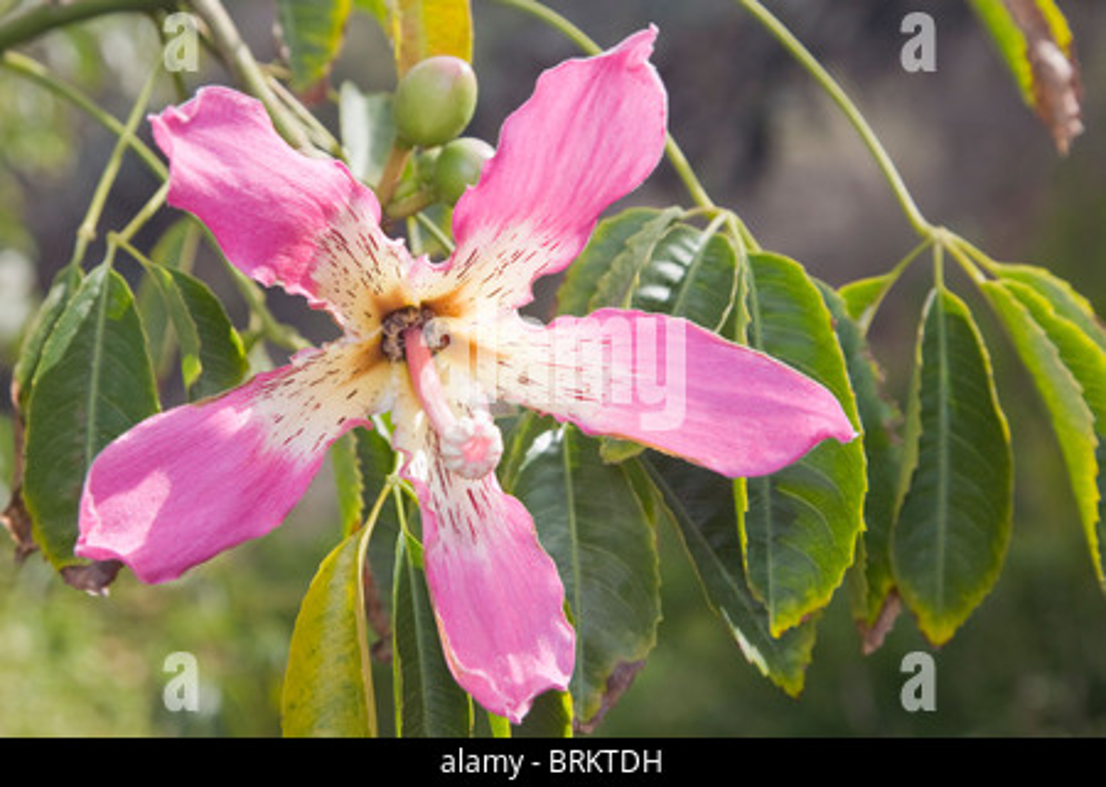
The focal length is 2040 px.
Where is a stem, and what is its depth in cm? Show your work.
Location: (111, 173)
Edge pixels: (72, 266), (156, 67)
Size in pixels = √((156 - 72)² + (266 - 67)²) = 216 px
Real size ≈ 4.3 cm
Depth = focal length · real size / size in pixels = 2040 · 4.3 / 216 = 40.6 cm
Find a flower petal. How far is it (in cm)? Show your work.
Location: (662, 389)
Edge pixels: (475, 340), (854, 434)
Size in pixels = √((854 - 475)² + (434 - 340)²) = 390 px
Real size ≈ 6.4 cm
Depth = focal length · real size / size in pixels = 2040 · 6.4 / 390 = 33.5 cm
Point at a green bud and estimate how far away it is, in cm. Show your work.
Location: (436, 102)
Edge pixels: (406, 141), (460, 60)
Size in pixels = √((460 - 406)² + (141 - 60)²) = 97 px
Real size ≈ 1.7 cm
Depth = focal length · real size / size in pixels = 2040 · 1.7 / 97 = 35.8 cm
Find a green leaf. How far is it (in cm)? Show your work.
Location: (809, 485)
Edge pixels: (795, 264), (804, 618)
Size in pixels = √((804 - 795)² + (618 - 264)²) = 354 px
Real size ≈ 6.2 cm
Depth = focal length · real size / size in pixels = 2040 · 6.2 / 354 = 35.7 cm
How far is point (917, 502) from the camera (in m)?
0.393
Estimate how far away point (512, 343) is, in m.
0.364
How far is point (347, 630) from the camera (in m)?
0.333
